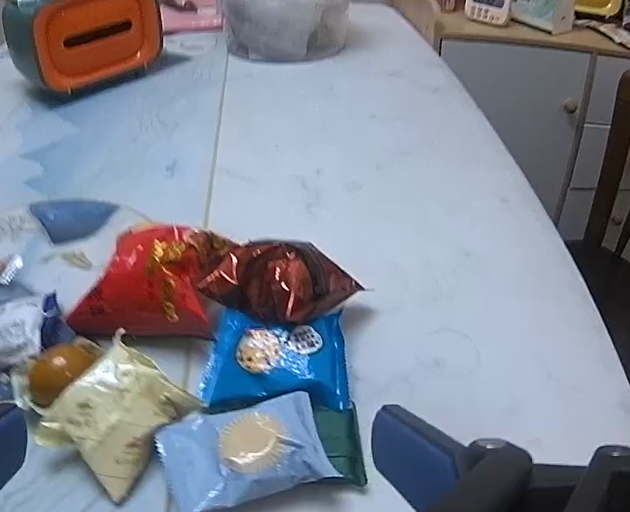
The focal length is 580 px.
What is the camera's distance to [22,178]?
54.0 centimetres

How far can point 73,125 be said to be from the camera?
63.4 centimetres

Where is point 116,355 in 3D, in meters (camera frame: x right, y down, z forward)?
(-0.108, 0.055, 0.301)

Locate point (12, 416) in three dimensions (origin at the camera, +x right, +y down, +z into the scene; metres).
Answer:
(-0.064, 0.035, 0.108)

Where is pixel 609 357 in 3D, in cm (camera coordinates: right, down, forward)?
(21.1, 6.8, 36.7)

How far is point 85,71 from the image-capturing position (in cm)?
68.2

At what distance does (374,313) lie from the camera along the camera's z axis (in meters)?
0.399

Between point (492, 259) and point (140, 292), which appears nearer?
point (140, 292)

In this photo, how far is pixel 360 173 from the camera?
54.6 centimetres

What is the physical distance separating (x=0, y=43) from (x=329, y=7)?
796mm

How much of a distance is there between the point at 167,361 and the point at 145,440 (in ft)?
0.254

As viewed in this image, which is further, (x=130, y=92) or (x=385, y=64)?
(x=385, y=64)

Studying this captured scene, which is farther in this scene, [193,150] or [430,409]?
[193,150]

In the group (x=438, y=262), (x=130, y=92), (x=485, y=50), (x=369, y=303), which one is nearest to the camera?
(x=369, y=303)

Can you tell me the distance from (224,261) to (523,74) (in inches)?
28.68

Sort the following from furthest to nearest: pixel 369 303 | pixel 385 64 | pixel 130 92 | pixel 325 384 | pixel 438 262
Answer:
1. pixel 385 64
2. pixel 130 92
3. pixel 438 262
4. pixel 369 303
5. pixel 325 384

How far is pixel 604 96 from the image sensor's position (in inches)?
35.75

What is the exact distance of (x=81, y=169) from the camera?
0.552m

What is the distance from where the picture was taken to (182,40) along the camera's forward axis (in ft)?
2.891

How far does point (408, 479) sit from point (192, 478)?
0.187 m

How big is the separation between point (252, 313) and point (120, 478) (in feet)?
0.437

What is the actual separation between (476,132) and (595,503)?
59.1 centimetres

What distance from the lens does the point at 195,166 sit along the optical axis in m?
0.552
